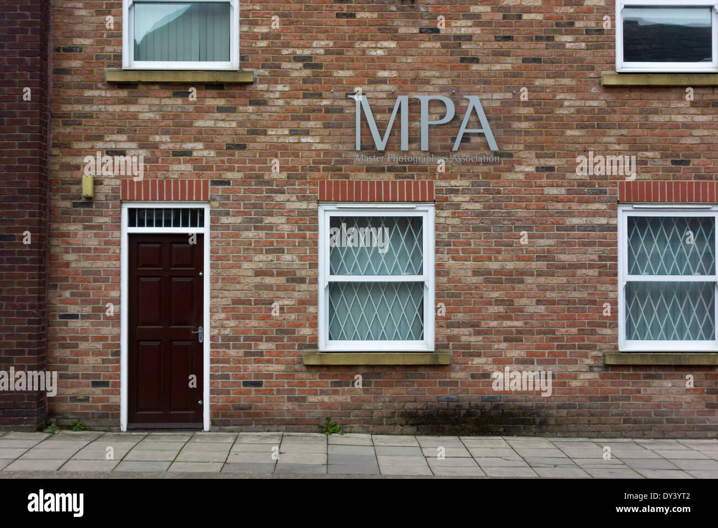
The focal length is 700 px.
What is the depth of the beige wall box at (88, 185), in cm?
788.3
